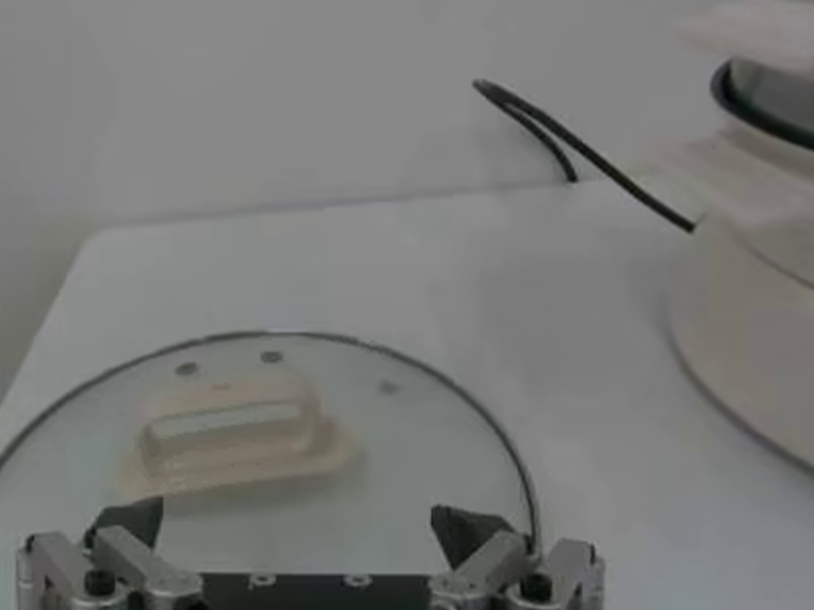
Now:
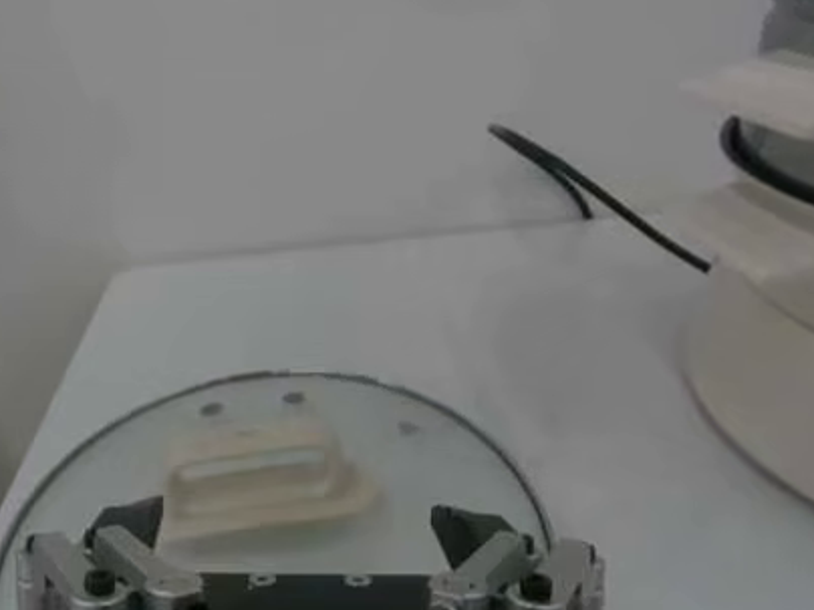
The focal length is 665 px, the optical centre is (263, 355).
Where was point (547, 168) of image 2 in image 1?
[531, 125]
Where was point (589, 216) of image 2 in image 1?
[573, 178]
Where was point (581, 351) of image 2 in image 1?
[564, 311]
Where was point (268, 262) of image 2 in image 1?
[248, 224]
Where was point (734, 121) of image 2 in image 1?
[726, 69]
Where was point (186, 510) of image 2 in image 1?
[160, 467]
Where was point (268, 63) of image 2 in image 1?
[248, 14]
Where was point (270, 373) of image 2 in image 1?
[249, 333]
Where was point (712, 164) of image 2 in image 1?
[697, 126]
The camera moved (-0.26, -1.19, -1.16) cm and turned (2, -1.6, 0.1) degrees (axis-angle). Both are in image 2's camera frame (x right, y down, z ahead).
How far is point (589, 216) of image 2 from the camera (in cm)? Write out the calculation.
Same point in image 1: (573, 178)
Lens distortion: small
With the camera's turn undone = (573, 178) rotated by (-2, 1.6, -0.1) degrees = (593, 200)
Parallax in y = 200 - 216 = -16 px
Pixels from centre = 200 - 355 = -155 px
Depth = (focal length * move down - pixels from centre * move ahead) / parallax = (665 * (-1.19) - (-155) * (-1.16)) / (-16) = (-791.35 - 179.8) / (-16) = -971.15 / (-16) = 60.7 cm
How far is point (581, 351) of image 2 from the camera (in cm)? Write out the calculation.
Same point in image 1: (564, 311)
Lens distortion: small
With the camera's turn undone = (564, 311) rotated by (-2, 1.6, -0.1) degrees = (586, 333)
Parallax in y = 333 - 351 = -18 px
Pixels from centre = 333 - 355 = -22 px
Depth = (focal length * move down - pixels from centre * move ahead) / parallax = (665 * (-1.19) - (-22) * (-1.16)) / (-18) = (-791.35 - 25.52) / (-18) = -816.87 / (-18) = 45.4 cm
